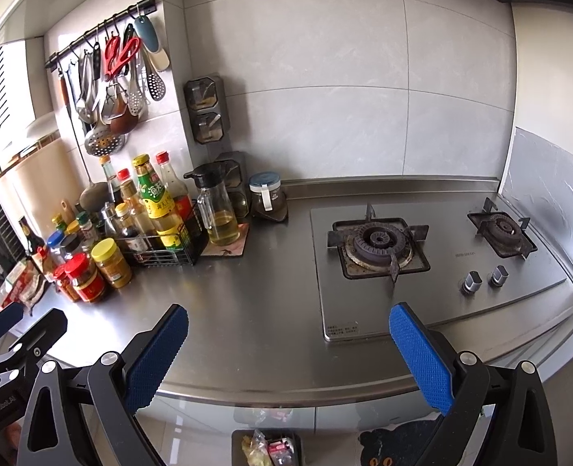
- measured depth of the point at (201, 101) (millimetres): 513
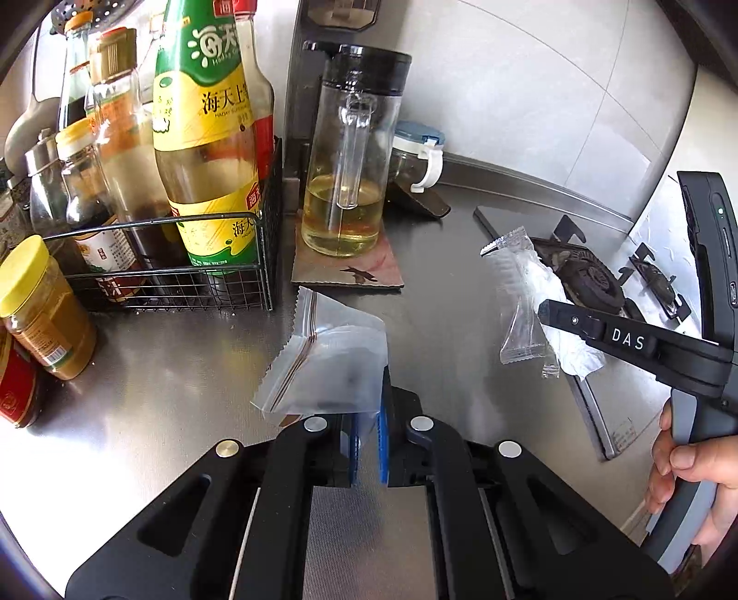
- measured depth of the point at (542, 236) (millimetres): 396
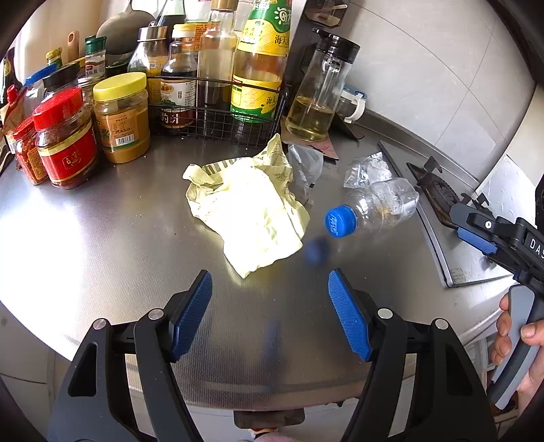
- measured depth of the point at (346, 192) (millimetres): 291
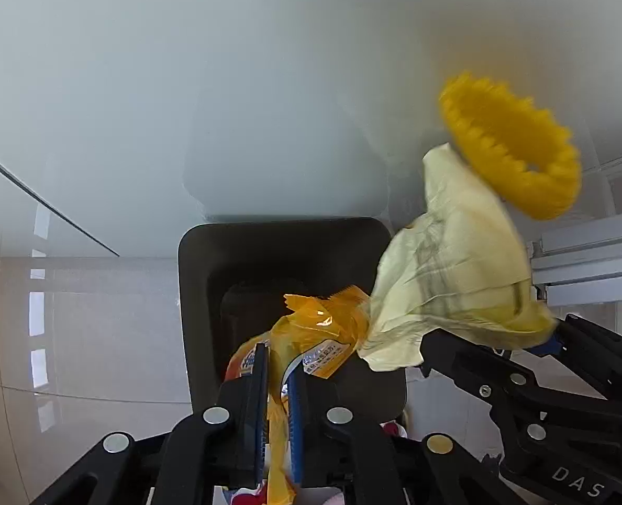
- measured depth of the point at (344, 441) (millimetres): 68
